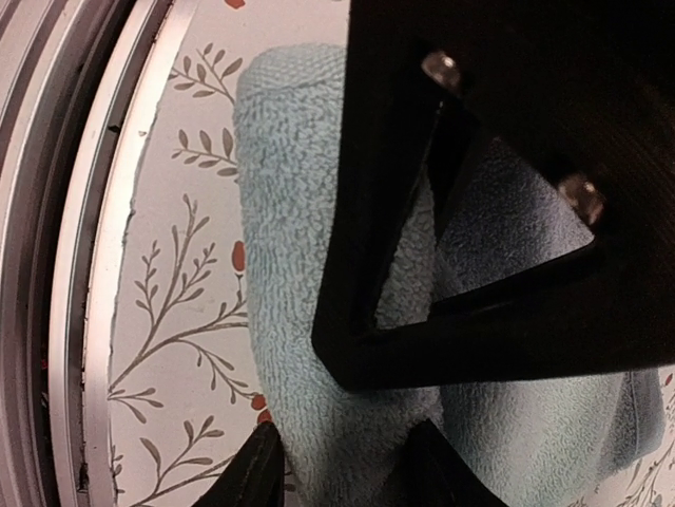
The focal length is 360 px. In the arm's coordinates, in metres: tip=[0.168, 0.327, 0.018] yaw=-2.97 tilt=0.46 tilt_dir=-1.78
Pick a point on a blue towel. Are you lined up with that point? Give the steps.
Blue towel: at (540, 440)
Going straight down, the gripper lands at: (343, 435)
Offset right in the picture ≈ 0.075 m
Offset up in the picture ≈ -0.021 m
Picture right, in the arm's axes = (cos(yaw), sin(yaw)) = (cos(-2.97), sin(-2.97)) = (-0.985, -0.171)
Picture up, in the arm's axes = (-sin(yaw), cos(yaw)) = (0.171, -0.985)
Move = offset right · picture right + offset up · picture up = 0.075 · (-0.985, -0.171) + (-0.021) · (0.171, -0.985) = (-0.077, 0.008) m
New position = tip + move = (0.168, 0.327) + (-0.077, 0.008) = (0.091, 0.335) m
Distance to move = √((-0.077)² + 0.008²) = 0.077 m
Lined up (within 0.02 m)? 0.077 ≥ 0.02, so no
